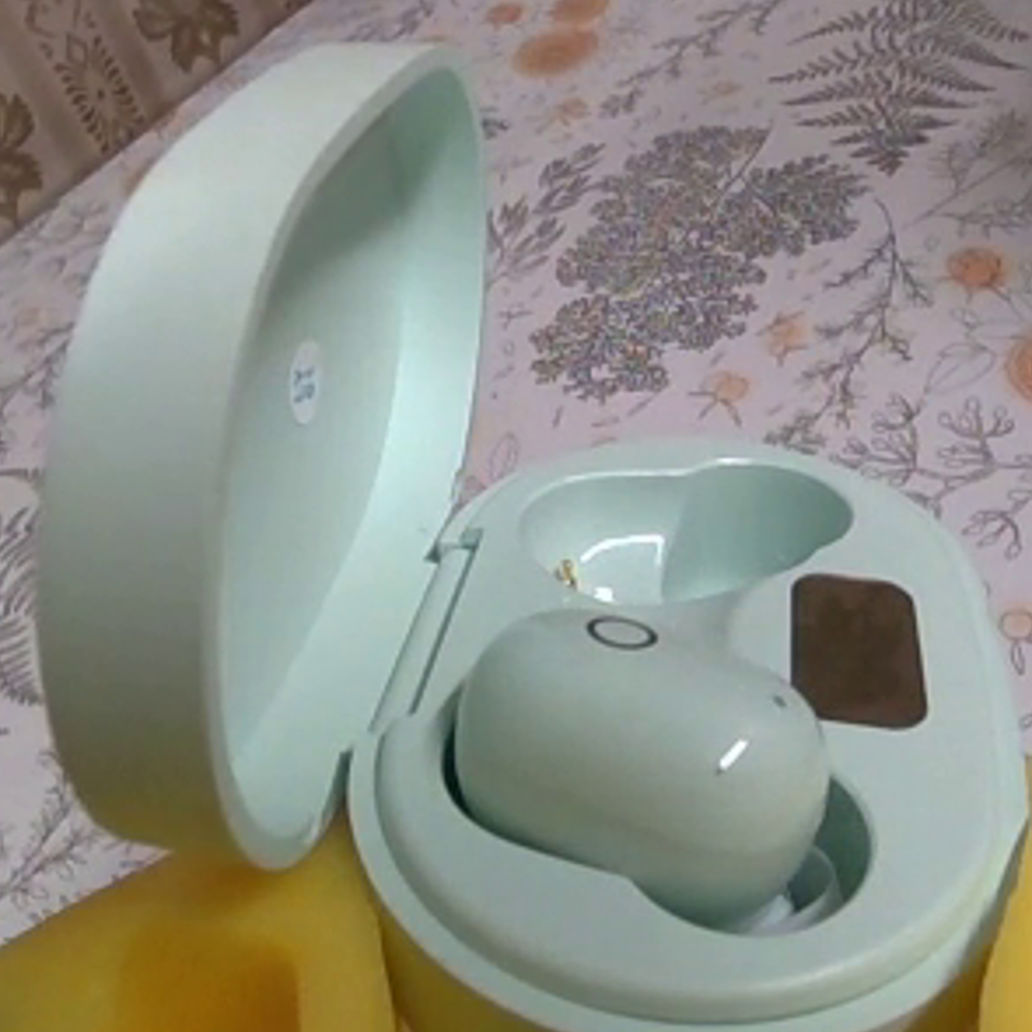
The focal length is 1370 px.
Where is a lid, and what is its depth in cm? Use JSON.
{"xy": [264, 498], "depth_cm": 8.4}
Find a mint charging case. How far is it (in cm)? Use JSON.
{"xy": [928, 820], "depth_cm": 7.3}
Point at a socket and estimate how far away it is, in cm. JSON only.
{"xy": [666, 533], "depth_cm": 11.0}
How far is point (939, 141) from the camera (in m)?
0.508
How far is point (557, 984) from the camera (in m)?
0.065
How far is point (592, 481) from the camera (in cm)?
10.7
